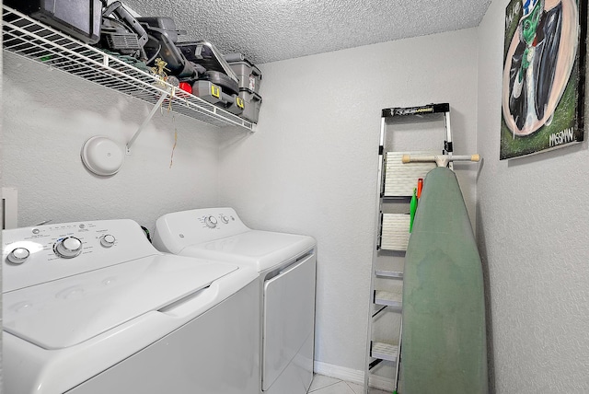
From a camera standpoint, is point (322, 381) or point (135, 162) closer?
point (135, 162)

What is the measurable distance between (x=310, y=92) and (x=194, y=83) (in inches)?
33.6

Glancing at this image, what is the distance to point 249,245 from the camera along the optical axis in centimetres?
157

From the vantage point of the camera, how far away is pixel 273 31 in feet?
5.90

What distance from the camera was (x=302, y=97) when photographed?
2.11 meters

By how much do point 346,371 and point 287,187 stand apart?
53.1 inches

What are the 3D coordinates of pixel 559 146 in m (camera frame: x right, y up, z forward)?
(0.76, 0.14, 0.83)

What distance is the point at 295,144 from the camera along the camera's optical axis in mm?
2123

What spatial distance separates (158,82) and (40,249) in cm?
82

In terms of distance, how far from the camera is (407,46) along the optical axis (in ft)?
6.11

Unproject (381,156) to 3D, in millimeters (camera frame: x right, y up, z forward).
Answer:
(539, 254, 1789)

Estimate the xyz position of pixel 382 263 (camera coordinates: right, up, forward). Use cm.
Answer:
(58, -44, 191)

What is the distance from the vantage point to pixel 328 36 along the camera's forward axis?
72.6 inches

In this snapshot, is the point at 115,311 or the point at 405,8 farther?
the point at 405,8

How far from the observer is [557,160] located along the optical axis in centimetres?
87

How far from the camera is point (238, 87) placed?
1.90m

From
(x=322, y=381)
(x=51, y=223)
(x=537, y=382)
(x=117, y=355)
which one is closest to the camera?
(x=117, y=355)

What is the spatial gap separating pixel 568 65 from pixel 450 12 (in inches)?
41.4

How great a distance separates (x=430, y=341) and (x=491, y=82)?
51.4 inches

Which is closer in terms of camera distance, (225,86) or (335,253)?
(225,86)

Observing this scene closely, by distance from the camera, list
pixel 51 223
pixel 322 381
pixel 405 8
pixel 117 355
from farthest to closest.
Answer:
1. pixel 322 381
2. pixel 405 8
3. pixel 51 223
4. pixel 117 355

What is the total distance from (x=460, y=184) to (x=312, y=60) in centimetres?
131

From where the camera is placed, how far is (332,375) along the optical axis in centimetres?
202
